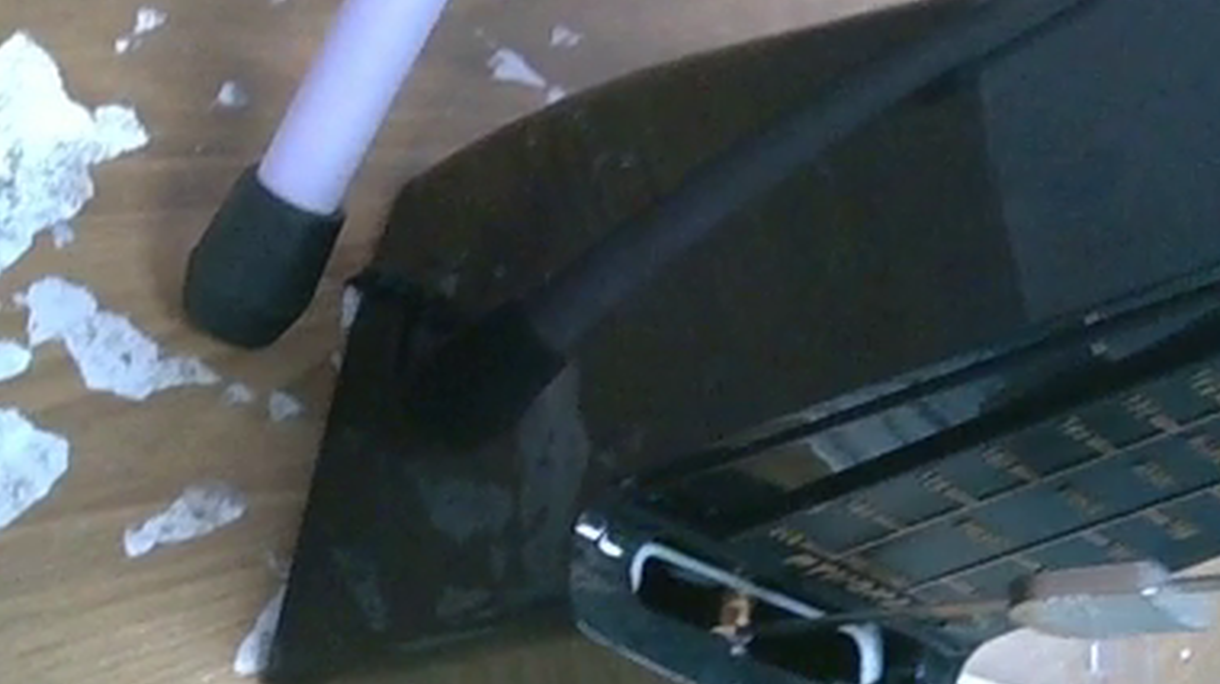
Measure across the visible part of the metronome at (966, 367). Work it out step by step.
Physical span ≈ 7.4 cm
Edges: (870, 16), (1024, 579)
Span in pixels = sqrt((1024 - 870)^2 + (579 - 16)^2) = 584 px
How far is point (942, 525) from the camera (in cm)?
15.3
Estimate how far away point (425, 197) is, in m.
0.220
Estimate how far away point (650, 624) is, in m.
0.155
